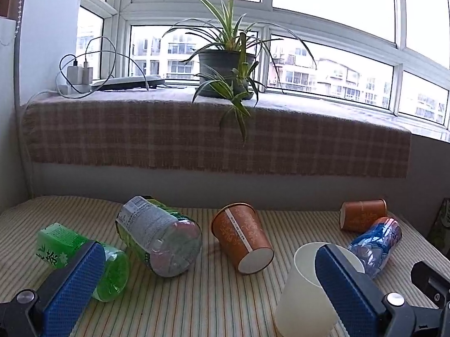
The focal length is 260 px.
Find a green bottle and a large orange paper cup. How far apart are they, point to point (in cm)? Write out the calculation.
Green bottle: at (58, 243), depth ≈ 25.3 cm
Large orange paper cup: at (240, 234), depth ≈ 31.7 cm
Difference in the image plane ≈ 21.5 cm
Depth difference = 31.7 - 25.3 = 6.4 cm
Total distance = sqrt(difference in the image plane^2 + depth difference^2) = sqrt(21.5^2 + 6.4^2) = 22.4 cm
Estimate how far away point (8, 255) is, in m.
0.275
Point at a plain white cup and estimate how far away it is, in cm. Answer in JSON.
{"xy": [304, 316], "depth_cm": 19.5}
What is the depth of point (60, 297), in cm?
6.8
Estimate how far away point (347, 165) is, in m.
0.508
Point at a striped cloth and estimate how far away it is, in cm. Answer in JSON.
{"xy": [203, 325], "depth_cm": 23.7}
